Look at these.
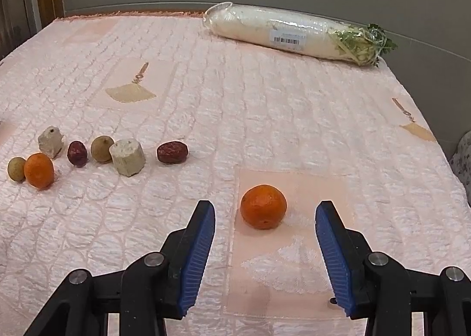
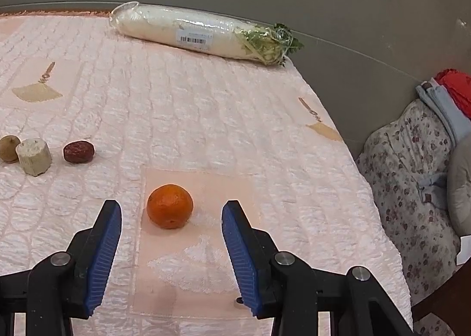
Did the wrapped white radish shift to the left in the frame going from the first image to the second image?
yes
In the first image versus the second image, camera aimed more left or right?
left
